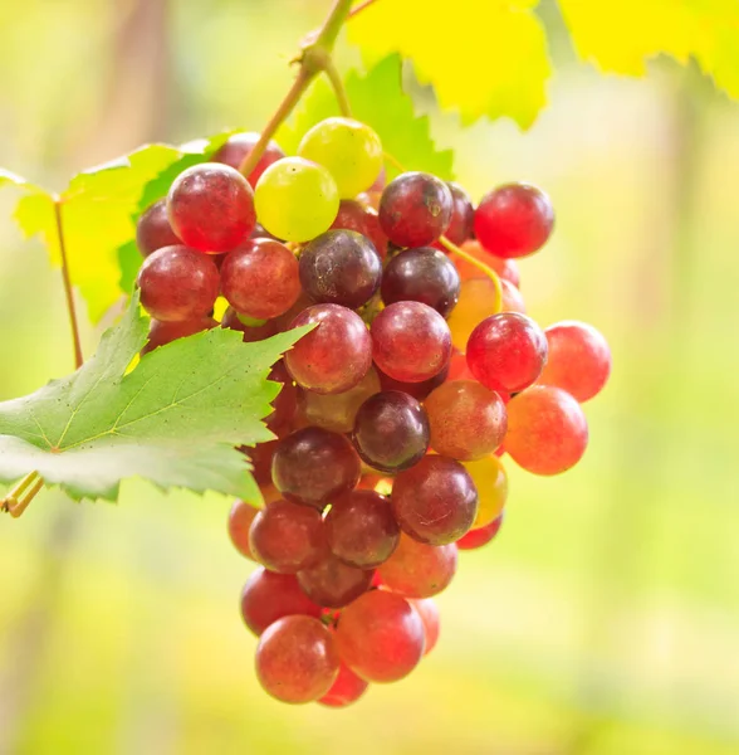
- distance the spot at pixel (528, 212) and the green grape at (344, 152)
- Just about 4.5 centimetres.
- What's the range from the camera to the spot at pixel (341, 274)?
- The camera is 24.8 centimetres from the spot at pixel (341, 274).
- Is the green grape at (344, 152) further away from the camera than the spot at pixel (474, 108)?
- no
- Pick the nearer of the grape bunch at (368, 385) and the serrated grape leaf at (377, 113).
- The grape bunch is the nearer one.
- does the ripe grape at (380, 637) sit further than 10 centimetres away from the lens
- yes
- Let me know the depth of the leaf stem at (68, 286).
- Roughly 30.3 centimetres from the viewpoint.
